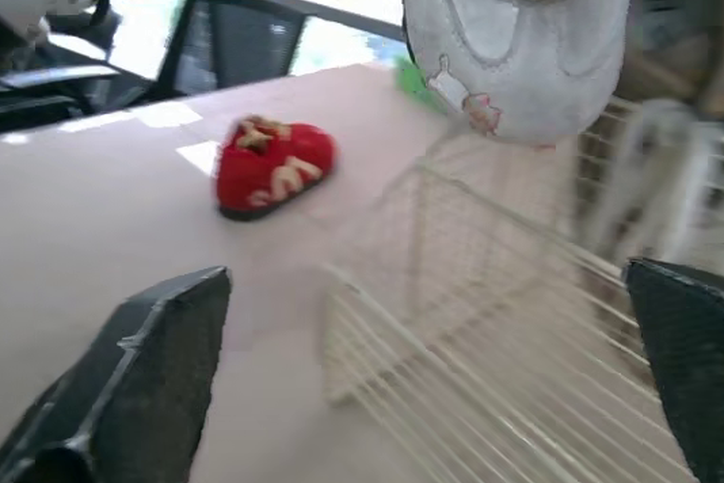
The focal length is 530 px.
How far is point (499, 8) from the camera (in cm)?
16.9
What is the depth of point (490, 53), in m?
0.172
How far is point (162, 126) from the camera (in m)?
0.607
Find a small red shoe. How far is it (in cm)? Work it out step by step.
Pixel: (271, 160)
Edge pixels: (219, 164), (323, 180)
Size in pixels = sqrt((323 - 219)**2 + (180 - 164)**2) = 105 px
Actual size ~ 9.3 cm
Depth = focal length * actual size / size in pixels = 530 * 9.3 / 105 = 46.9 cm
